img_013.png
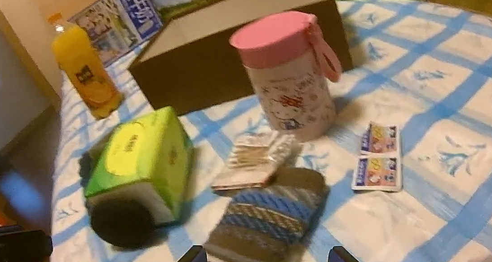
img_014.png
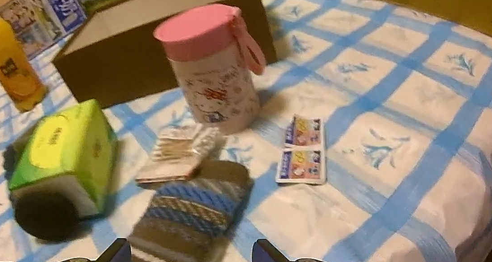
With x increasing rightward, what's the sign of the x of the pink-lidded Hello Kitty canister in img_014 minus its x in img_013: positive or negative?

Negative.

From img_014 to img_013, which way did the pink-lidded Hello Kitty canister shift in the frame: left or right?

Right.

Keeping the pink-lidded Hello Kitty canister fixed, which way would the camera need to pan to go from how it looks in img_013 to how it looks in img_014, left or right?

Right.

